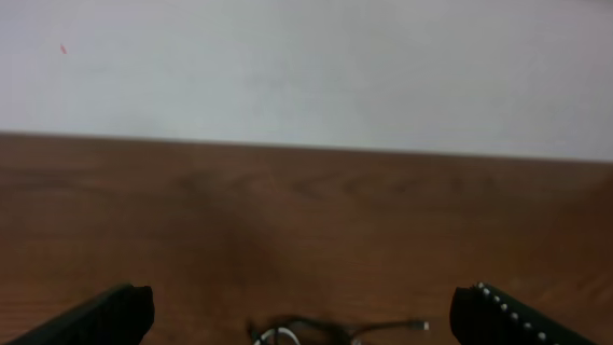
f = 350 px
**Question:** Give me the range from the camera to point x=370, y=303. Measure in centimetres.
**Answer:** It's about 51 centimetres away.

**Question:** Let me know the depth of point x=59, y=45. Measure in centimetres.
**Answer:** It's about 48 centimetres away.

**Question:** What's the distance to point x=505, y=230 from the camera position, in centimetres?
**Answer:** The camera is 67 centimetres from point x=505, y=230.

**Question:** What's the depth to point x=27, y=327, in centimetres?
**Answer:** The camera is 40 centimetres from point x=27, y=327.

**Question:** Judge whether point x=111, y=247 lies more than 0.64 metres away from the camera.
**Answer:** nope

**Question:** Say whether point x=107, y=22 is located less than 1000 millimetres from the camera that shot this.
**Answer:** yep

